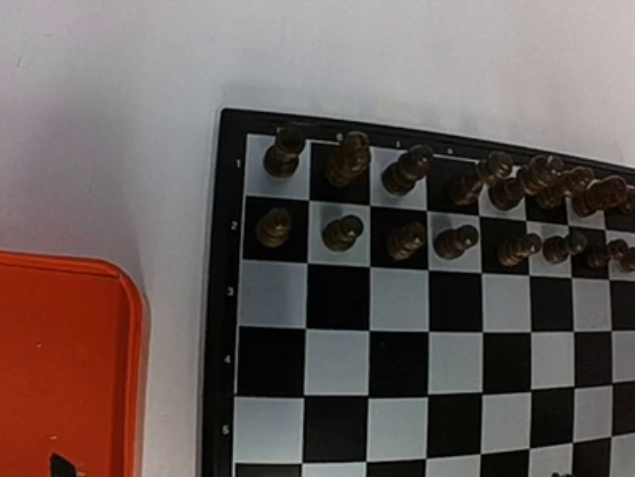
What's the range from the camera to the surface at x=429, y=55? 32.5 centimeters
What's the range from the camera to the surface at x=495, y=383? 27.1 centimeters
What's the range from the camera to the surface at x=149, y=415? 24.5 centimeters
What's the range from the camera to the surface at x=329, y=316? 25.9 centimeters
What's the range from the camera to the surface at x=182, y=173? 27.4 centimeters
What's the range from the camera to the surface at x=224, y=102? 28.7 centimeters
